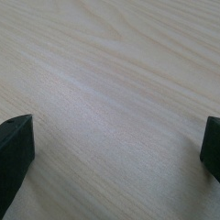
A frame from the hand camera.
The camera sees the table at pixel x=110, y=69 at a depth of 12.9 cm.
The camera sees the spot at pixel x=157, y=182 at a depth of 9.7 cm.
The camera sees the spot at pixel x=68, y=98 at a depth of 11.7 cm.
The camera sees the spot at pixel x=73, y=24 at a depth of 14.8 cm.
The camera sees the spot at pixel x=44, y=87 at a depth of 11.9 cm.
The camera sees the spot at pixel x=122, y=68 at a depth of 13.0 cm.
